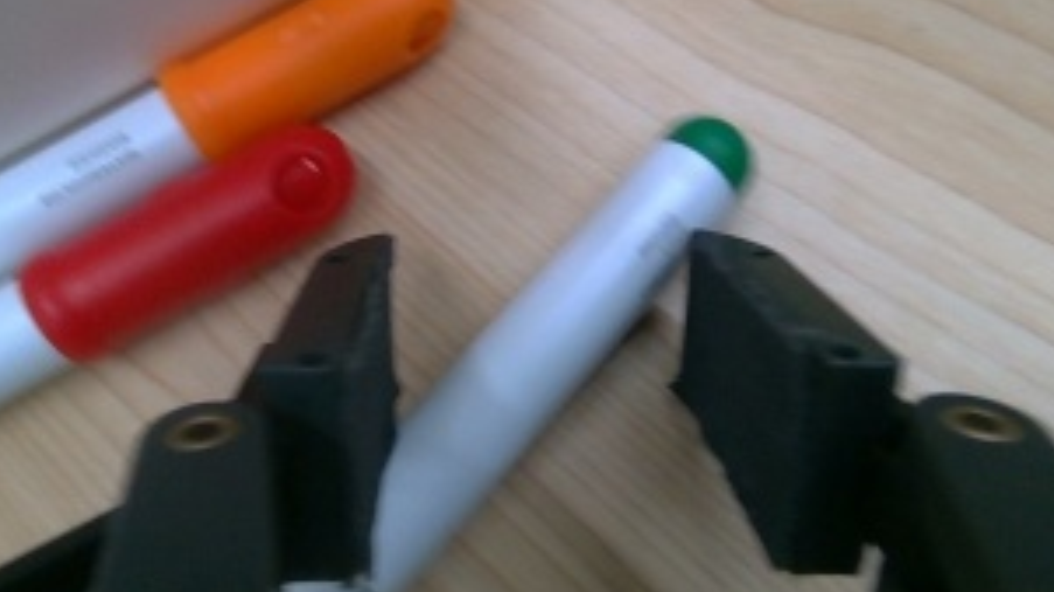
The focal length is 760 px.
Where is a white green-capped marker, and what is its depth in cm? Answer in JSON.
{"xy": [558, 310], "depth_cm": 10.3}
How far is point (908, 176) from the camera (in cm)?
11.8
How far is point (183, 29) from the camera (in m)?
0.109
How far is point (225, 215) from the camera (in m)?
0.105
